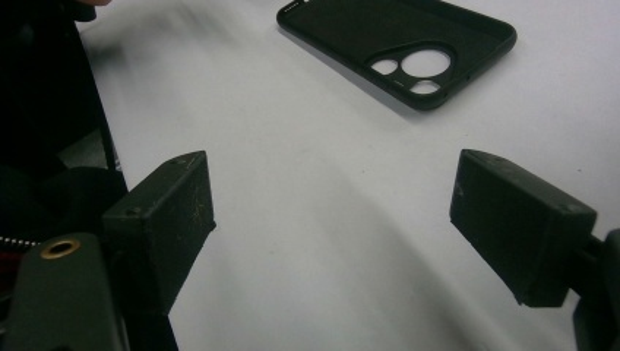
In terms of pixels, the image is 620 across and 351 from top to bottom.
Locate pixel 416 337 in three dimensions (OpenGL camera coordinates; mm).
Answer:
(40, -61, -119)

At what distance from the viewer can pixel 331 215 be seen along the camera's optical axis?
0.157 meters

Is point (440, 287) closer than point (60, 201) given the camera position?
Yes

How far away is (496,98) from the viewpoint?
16.8 centimetres

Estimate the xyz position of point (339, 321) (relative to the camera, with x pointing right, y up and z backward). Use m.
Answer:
(0.012, -0.060, -0.130)

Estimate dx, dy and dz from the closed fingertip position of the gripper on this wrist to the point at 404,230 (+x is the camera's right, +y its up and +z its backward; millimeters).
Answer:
(34, -18, -31)

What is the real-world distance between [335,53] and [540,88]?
0.122 meters

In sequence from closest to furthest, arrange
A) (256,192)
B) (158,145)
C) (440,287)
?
(440,287) < (256,192) < (158,145)

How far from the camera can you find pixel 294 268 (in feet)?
0.484

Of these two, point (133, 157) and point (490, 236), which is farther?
point (133, 157)

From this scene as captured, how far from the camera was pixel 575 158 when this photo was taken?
0.455 feet

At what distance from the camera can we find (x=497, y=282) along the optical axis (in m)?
0.121

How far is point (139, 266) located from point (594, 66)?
0.219 m

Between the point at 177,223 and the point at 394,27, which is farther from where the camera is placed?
the point at 394,27

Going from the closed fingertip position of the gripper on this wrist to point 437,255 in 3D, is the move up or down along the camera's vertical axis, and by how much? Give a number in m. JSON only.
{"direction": "down", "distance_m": 0.027}

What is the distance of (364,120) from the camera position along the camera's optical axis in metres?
0.185

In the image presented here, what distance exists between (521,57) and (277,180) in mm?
155

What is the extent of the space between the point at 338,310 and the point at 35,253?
0.104m

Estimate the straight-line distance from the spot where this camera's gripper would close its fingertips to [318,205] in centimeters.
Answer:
5.1

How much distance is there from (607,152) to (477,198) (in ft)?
0.313

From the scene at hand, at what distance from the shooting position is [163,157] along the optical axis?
216 millimetres

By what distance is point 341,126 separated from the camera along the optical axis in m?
0.187

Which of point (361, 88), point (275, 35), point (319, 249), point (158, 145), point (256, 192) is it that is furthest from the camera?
point (275, 35)

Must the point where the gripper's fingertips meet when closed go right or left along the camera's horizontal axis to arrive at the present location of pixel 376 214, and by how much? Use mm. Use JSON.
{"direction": "right", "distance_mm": 23}

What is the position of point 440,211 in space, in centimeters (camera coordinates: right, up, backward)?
(5.9, -1.6, -14.3)

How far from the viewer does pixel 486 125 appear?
0.161 metres
